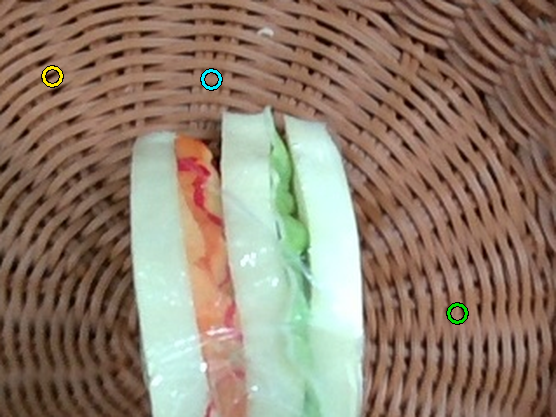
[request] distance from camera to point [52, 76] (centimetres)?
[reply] 20.6 centimetres
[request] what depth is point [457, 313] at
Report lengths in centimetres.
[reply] 20.1 centimetres
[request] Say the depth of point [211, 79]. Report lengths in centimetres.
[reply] 20.3 centimetres
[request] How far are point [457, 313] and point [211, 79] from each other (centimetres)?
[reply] 10.1 centimetres
